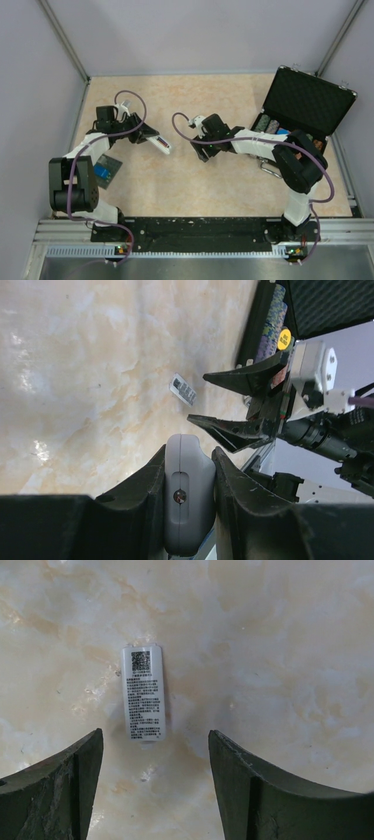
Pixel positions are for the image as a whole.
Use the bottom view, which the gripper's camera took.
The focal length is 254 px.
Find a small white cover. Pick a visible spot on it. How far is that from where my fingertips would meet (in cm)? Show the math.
Where the fingertips would meet: at (155, 736), depth ≈ 14.9 cm
Small white cover: at (142, 693), depth ≈ 15.2 cm
Ahead = object depth - fingertip depth = 15.2 - 14.9 = 0.3 cm
Right of the fingertips ≈ -0.8 cm
Down from the fingertips ≈ -2.6 cm
Distance = sqrt(ahead^2 + right^2 + down^2) = sqrt(0.3^2 + (-0.8)^2 + (-2.6)^2) = 2.7 cm
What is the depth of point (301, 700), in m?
0.148
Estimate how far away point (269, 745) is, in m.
0.156
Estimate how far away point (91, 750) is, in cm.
12.4
